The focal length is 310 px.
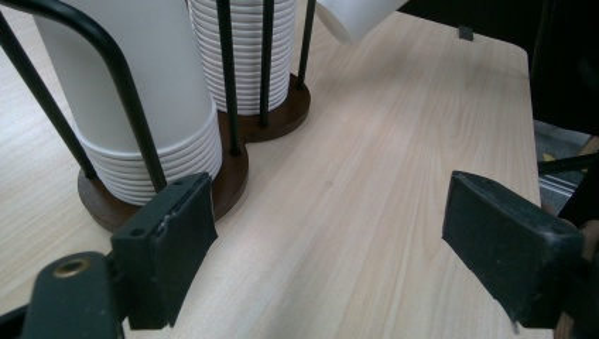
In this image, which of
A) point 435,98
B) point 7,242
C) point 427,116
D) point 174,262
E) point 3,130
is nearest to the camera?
point 174,262

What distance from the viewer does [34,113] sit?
24.1cm

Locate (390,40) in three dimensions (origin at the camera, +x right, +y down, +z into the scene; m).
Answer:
(0.122, -0.174, 0.411)

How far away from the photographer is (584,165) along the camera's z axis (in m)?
1.03

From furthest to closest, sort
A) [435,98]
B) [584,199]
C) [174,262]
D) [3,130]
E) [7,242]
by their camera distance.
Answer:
[584,199]
[435,98]
[3,130]
[7,242]
[174,262]

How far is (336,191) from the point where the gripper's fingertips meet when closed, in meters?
0.11

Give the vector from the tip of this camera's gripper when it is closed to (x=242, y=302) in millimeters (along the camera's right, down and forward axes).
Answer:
(-40, 63, 49)

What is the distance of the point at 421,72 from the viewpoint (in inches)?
14.10

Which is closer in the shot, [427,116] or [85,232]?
[85,232]

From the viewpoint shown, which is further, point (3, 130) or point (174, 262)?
point (3, 130)

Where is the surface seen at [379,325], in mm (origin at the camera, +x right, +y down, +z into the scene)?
(42, 83, 163)

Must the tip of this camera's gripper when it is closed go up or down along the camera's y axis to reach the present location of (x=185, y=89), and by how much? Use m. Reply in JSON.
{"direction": "up", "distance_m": 0.047}

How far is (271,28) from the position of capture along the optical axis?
186mm

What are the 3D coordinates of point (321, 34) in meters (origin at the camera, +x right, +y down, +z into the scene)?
(0.028, -0.177, 0.400)

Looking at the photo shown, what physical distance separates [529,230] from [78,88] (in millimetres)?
165

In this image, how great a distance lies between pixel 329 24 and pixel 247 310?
0.803 ft

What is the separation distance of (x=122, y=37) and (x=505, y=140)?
12.33 inches

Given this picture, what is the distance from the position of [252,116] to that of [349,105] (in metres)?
0.10

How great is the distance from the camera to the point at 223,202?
192 millimetres

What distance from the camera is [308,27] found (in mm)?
245

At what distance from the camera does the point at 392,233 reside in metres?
0.20

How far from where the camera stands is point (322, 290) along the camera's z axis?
172mm

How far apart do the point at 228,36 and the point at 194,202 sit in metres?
0.11

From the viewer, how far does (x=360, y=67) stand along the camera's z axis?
13.81 inches

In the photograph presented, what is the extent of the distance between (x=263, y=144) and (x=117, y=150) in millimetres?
114

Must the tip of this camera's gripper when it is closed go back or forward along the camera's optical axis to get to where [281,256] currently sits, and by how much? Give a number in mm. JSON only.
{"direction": "forward", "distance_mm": 70}

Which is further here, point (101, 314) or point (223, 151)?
point (223, 151)
